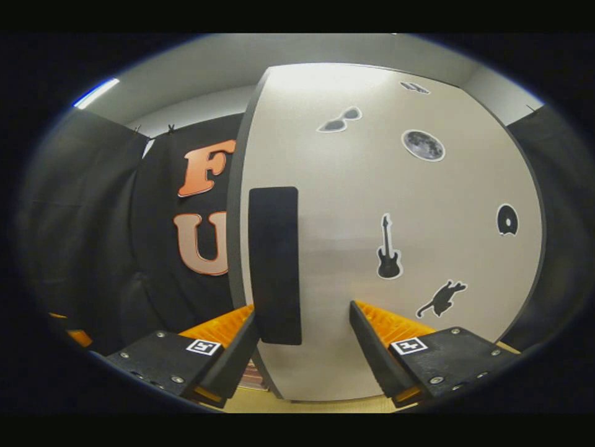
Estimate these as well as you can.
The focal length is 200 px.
Give me the depth of the spot at pixel (307, 205). (Unit: mm)
Answer:
157 mm
Where along the depth axis is the spot at pixel (262, 145), counting from the camera? (Unit: mm)
Answer:
166 mm
Let me know whether the spot at pixel (361, 150) is farther from the camera than 76 mm. (yes/no)
Answer:
yes
